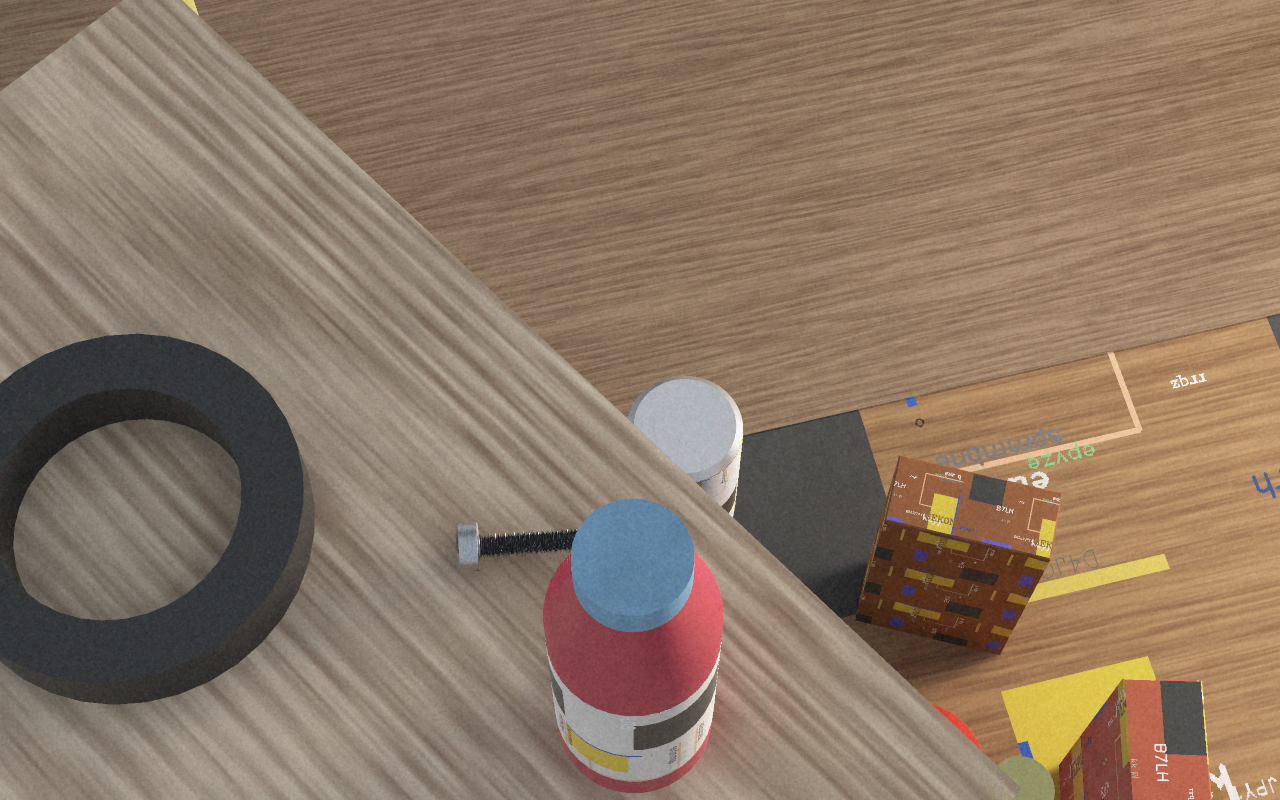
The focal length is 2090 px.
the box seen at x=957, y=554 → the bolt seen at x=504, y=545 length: 52.1 centimetres.
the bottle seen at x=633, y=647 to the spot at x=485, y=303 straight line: 20.4 centimetres.
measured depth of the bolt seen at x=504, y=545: 64.8 centimetres.
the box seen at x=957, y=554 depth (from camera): 112.2 centimetres.
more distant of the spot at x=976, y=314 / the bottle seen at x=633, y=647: The spot at x=976, y=314.
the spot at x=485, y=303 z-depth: 69.4 centimetres.
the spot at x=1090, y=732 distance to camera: 113.5 centimetres.
